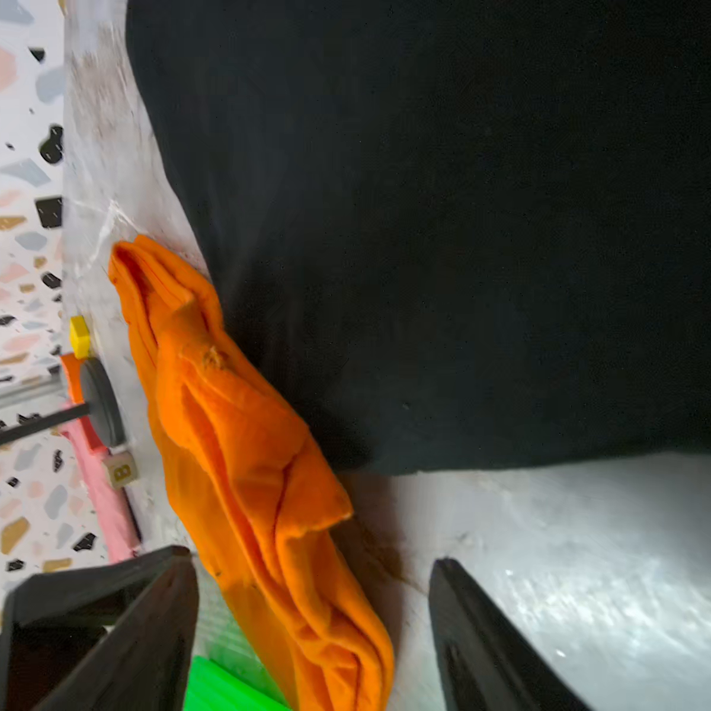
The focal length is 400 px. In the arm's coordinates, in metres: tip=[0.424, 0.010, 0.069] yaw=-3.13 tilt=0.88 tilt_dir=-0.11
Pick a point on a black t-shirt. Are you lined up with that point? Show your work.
Black t-shirt: pixel (492, 215)
Where the gripper would land if it went straight down: (443, 484)
Gap right in the image ≈ 0.014 m
Gap up in the image ≈ 0.077 m
Image right, in the arm's axes = (cos(yaw), sin(yaw)) = (cos(-3.13), sin(-3.13)) = (-1.000, -0.012)
Image up, in the arm's axes = (-sin(yaw), cos(yaw)) = (0.012, -1.000)
Move = gap right × image right + gap up × image up = 0.014 × (-1.000, -0.012) + 0.077 × (0.012, -1.000) = (-0.013, -0.077) m
New position = tip + move = (0.424, 0.010) + (-0.013, -0.077) = (0.411, -0.067) m
Distance to move = √((-0.013)² + (-0.077)²) = 0.078 m
Lined up (within 0.02 m)? 0.078 ≥ 0.02, so no
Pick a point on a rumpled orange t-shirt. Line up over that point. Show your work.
Rumpled orange t-shirt: pixel (246, 443)
Where the gripper would land if it went straight down: (443, 484)
Gap right in the image ≈ -0.036 m
Gap up in the image ≈ 0.016 m
Image right, in the arm's axes = (cos(yaw), sin(yaw)) = (cos(-3.13), sin(-3.13)) = (-1.000, -0.012)
Image up, in the arm's axes = (-sin(yaw), cos(yaw)) = (0.012, -1.000)
Move = gap right × image right + gap up × image up = -0.036 × (-1.000, -0.012) + 0.016 × (0.012, -1.000) = (0.036, -0.016) m
New position = tip + move = (0.424, 0.010) + (0.036, -0.016) = (0.460, -0.006) m
Distance to move = √(0.036² + (-0.016)²) = 0.039 m
Lined up before moving (within 0.02 m)? 0.039 ≥ 0.02, so no
